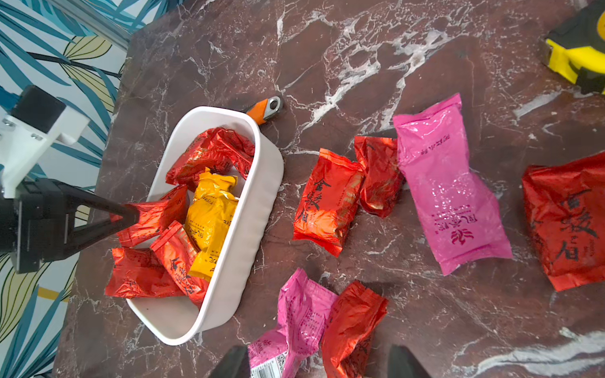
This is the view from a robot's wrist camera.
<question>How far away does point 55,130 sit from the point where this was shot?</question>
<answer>around 0.262 metres</answer>
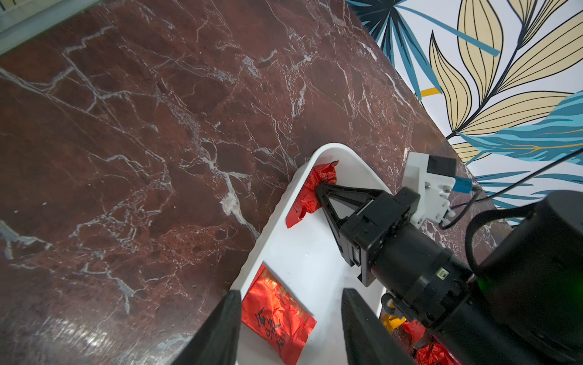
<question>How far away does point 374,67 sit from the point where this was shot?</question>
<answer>around 0.432 metres</answer>
